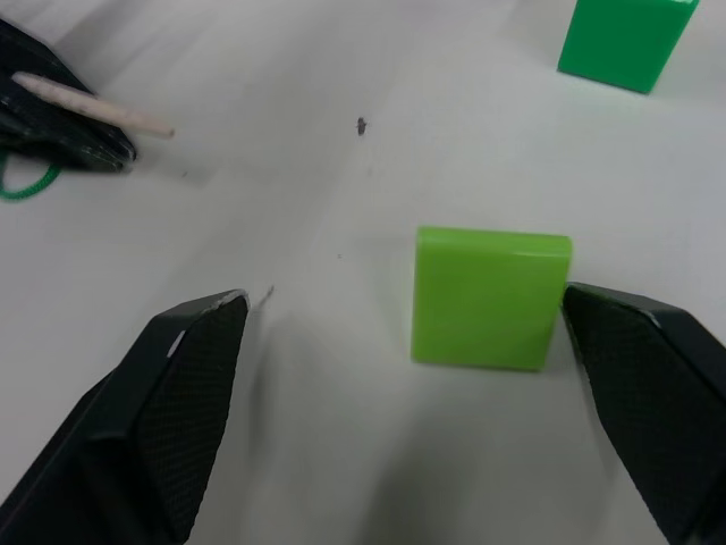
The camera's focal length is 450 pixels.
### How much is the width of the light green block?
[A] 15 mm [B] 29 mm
B

